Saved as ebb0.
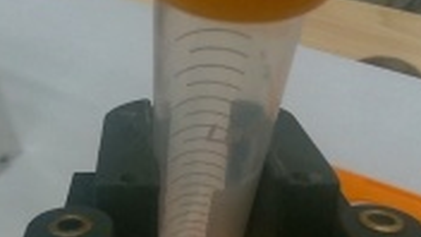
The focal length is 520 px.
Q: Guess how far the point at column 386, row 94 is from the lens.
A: around 314 millimeters
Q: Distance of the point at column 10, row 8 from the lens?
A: around 393 millimeters
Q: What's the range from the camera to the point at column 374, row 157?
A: around 279 millimeters
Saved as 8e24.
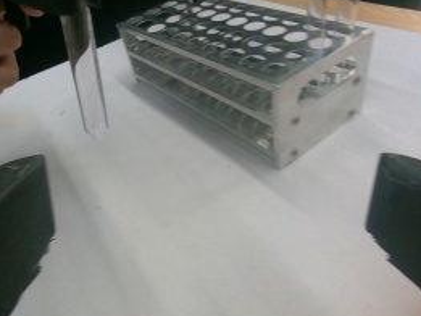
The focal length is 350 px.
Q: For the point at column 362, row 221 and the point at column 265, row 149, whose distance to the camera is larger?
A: the point at column 265, row 149
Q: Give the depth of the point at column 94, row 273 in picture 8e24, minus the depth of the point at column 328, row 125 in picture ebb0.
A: -64 millimeters
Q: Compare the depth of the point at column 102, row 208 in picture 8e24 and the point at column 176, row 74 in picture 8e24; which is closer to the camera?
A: the point at column 102, row 208 in picture 8e24
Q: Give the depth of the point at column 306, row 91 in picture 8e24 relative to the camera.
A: around 258 millimeters
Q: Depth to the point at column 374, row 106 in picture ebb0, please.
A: around 307 millimeters
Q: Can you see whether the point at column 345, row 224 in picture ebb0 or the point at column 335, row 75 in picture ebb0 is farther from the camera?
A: the point at column 335, row 75 in picture ebb0
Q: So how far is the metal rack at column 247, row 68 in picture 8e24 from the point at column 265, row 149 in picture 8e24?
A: around 66 millimeters
